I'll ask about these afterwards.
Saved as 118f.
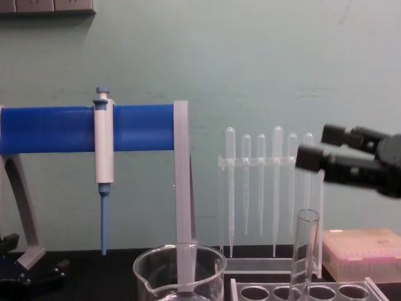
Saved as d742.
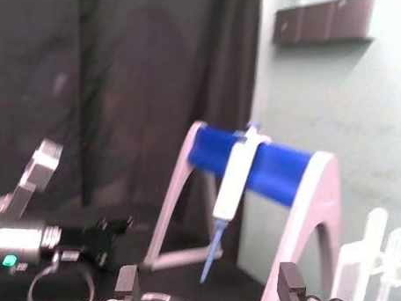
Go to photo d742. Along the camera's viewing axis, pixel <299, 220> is thirty-nine centimetres out.
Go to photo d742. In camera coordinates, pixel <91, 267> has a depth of forty-six centimetres.
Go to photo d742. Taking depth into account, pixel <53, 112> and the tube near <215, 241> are fifty-three centimetres apart.
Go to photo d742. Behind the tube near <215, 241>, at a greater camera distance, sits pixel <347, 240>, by thirty-two centimetres.
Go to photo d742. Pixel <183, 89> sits ninety-seven centimetres from the camera.
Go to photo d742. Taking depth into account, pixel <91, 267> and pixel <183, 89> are sixty-two centimetres apart.
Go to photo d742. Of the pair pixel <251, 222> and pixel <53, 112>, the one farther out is pixel <251, 222>.
